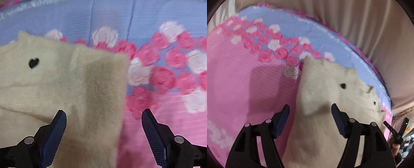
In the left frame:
[INFO] distance camera to the sweater @ (35, 97): 6.7in
[INFO] camera range to the rose-print cloth @ (205, 117): 5.1in
[INFO] Distance (pixel (144, 51), the rose-print cloth @ (205, 117)): 4.6in
[INFO] pixel (181, 13) depth value: 7.2in
[INFO] pixel (144, 51) camera depth: 6.8in
